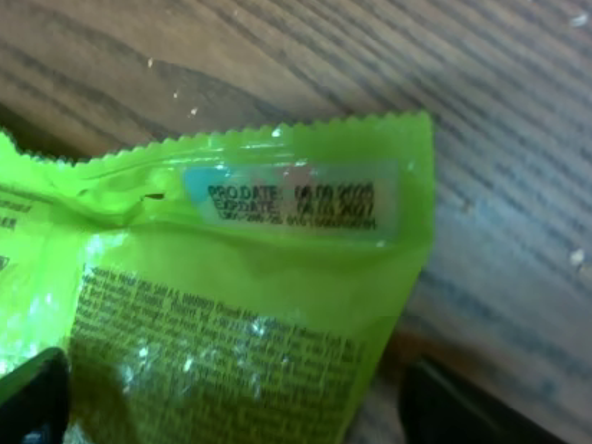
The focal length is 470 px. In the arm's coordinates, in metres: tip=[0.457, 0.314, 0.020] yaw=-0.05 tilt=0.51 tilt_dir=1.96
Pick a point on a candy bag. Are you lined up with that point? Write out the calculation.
Candy bag: at (206, 257)
Where the gripper would land: (231, 375)
Gap right in the picture ≈ -0.007 m
Gap up in the picture ≈ 0.024 m
Picture right, in the arm's axes = (cos(yaw), sin(yaw)) = (cos(-0.05), sin(-0.05)) = (0.999, -0.050)
Picture up, in the arm's axes = (-sin(yaw), cos(yaw)) = (0.050, 0.999)
Move = gap right × picture right + gap up × picture up = -0.007 × (0.999, -0.050) + 0.024 × (0.050, 0.999) = (-0.006, 0.024) m
Target = tip + move = (0.457, 0.314) + (-0.006, 0.024) = (0.451, 0.338) m
Distance to move = √((-0.006)² + 0.024²) = 0.025 m
Lined up (within 0.02 m)? 0.025 ≥ 0.02, so no
